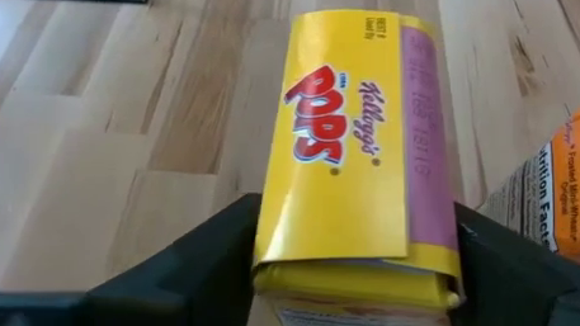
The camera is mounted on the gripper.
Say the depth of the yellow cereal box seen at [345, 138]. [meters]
~0.083 m.
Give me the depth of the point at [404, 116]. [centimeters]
~8.5 cm.
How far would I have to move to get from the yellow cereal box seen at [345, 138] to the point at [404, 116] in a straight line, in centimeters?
~1.4 cm.
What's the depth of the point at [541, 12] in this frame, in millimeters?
~280 mm.
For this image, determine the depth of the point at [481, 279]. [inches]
~3.0 in.
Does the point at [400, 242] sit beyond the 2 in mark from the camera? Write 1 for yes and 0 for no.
1
